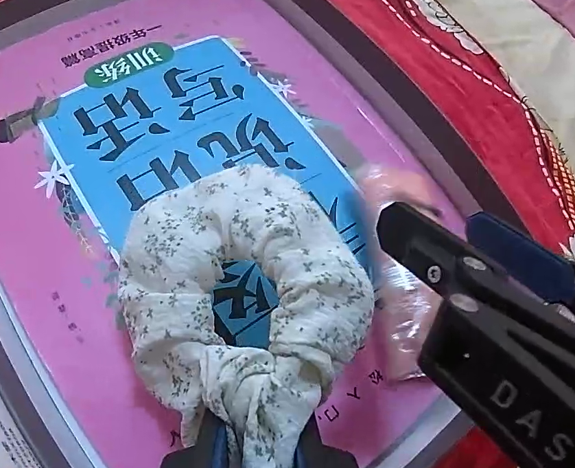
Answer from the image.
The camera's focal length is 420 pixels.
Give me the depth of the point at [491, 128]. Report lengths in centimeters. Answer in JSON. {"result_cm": 26.4}
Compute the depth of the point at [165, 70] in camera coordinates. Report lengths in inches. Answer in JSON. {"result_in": 8.2}
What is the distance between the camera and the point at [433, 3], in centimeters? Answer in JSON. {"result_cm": 30.4}
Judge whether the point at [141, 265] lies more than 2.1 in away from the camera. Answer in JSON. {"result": true}
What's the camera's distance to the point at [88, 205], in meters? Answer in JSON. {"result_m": 0.167}
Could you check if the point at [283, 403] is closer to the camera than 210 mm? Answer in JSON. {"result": true}
